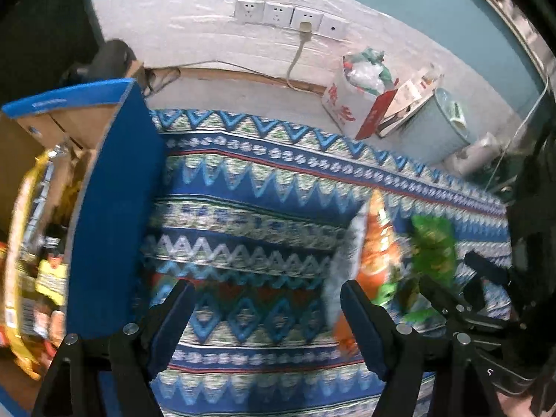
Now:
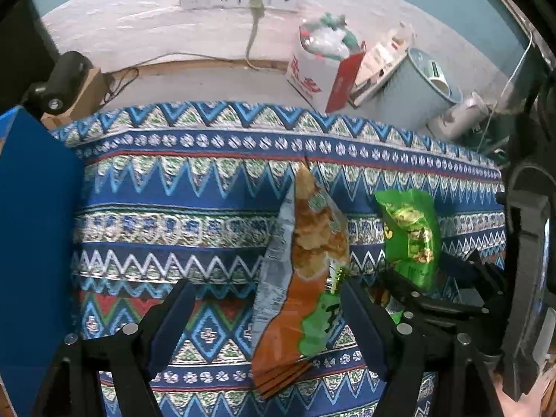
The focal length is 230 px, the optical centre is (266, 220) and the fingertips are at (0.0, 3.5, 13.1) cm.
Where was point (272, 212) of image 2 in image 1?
[338, 223]
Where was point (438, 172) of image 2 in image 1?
[455, 205]
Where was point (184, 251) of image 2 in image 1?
[269, 246]
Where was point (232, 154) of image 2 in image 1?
[312, 172]
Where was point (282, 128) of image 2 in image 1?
[349, 156]
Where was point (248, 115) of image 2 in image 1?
[325, 142]
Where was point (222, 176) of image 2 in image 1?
[302, 189]
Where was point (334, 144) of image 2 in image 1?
[385, 175]
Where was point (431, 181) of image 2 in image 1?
[449, 212]
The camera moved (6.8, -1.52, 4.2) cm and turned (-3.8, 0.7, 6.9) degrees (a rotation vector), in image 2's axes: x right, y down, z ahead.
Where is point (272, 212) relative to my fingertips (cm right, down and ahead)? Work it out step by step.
Same point in image 1: (338, 223)
Lens distortion: small
With the camera's turn undone = (338, 223) rotated by (3.8, -0.7, -6.9) degrees = (334, 199)
Shift in x = 334 - 272 = 62 px
Pixels from centre = 334 - 266 = 68 px
Depth = (focal length * move right - pixels from centre * move ahead) / shift = (230 * 6.8 - 68 * 4.2) / 62 = (1564 - 285.6) / 62 = 1278.4 / 62 = 20.6 cm
Right of the camera = (x - centre x) * depth / focal length = (272 - 266) * 20.6 / 230 = 0.5 cm
Down from the camera = (y - centre y) * depth / focal length = (212 - 220) * 20.6 / 230 = -0.7 cm
From the fingertips = (right, down, depth) - fingertips = (0.5, -0.7, 20.6) - (0.0, 3.5, 13.1) = (0.5, -4.2, 7.5) cm
Is that point where the fingertips would close? no
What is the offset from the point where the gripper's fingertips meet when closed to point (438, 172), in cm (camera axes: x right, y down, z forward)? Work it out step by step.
Same point in image 1: (455, 205)
Lens distortion: too large to triangulate
Estimated depth ~ 22.7 cm
Right of the camera ~ 21.9 cm
Down from the camera ~ -6.2 cm
From the fingertips = (right, down, depth) - fingertips = (21.9, -6.2, 22.7) - (0.0, 3.5, 13.1) = (21.9, -9.7, 9.6) cm
Is that point where the fingertips would close? no
